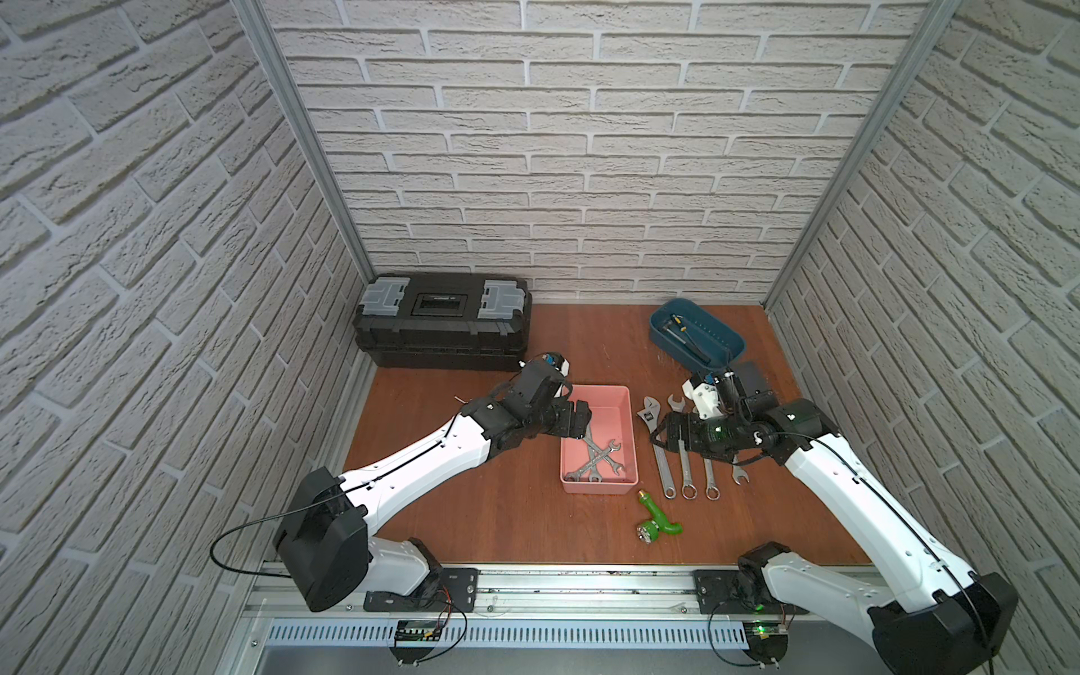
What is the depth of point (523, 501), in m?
0.866
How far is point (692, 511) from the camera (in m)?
0.856
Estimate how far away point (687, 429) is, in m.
0.665
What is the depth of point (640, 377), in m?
1.069
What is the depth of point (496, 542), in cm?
81.3
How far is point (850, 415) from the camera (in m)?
0.934
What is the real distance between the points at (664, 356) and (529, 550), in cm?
59.2
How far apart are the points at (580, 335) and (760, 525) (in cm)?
61.4
